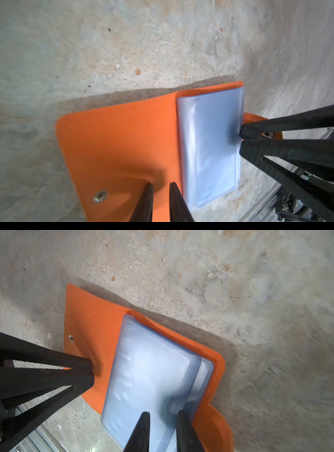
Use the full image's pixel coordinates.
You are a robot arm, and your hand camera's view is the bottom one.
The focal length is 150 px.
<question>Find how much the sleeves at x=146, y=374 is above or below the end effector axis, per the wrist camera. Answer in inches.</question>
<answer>0.6 inches up.</answer>
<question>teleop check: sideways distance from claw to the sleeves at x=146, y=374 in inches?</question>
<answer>0.4 inches to the left.</answer>
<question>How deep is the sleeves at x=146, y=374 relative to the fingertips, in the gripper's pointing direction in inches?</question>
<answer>0.9 inches.</answer>
